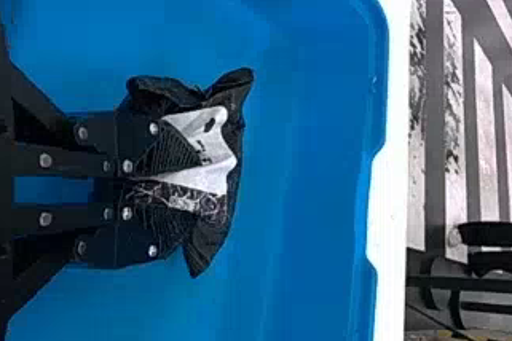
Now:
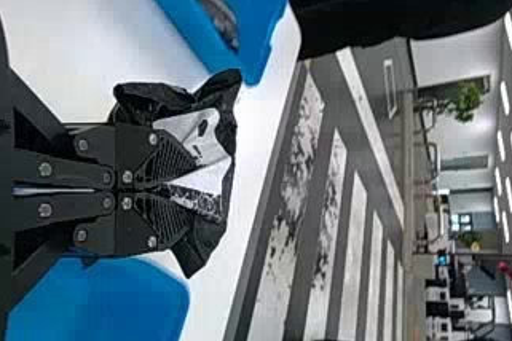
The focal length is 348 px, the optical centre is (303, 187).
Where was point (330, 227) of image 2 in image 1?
[456, 106]
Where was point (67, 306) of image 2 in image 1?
[253, 49]
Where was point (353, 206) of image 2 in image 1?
[477, 81]
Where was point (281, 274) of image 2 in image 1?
[413, 159]
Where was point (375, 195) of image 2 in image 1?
[502, 66]
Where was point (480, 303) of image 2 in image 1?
out of view
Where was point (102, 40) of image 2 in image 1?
out of view
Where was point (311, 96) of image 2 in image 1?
out of view
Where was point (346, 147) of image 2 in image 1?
[460, 12]
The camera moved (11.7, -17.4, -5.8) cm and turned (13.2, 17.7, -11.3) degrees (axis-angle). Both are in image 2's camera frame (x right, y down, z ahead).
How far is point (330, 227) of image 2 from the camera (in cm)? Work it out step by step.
Same point in image 1: (456, 106)
Lens distortion: small
Corrected for the turn = (456, 106) rotated by (-13.2, -17.7, 11.3) degrees = (342, 209)
Disparity in y = 209 - 227 = -18 px
Pixels from centre = 209 - 187 = 22 px
Depth = (focal length * move down - pixels from centre * move ahead) / disparity = (348 * (-17.4) - 22 * (-5.8)) / (-18) = (-6055.2 - (-127.6)) / (-18) = -5927.6 / (-18) = 329.3 cm
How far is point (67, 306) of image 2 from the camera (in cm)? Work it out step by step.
Same point in image 1: (253, 49)
Lens distortion: small
Corrected for the turn = (253, 49) rotated by (-13.2, -17.7, 11.3) degrees = (164, 110)
Disparity in y = 110 - 306 = -196 px
Pixels from centre = 110 - 187 = -77 px
Depth = (focal length * move down - pixels from centre * move ahead) / disparity = (348 * (-17.4) - (-77) * (-5.8)) / (-196) = (-6055.2 - 446.6) / (-196) = -6501.8 / (-196) = 33.2 cm
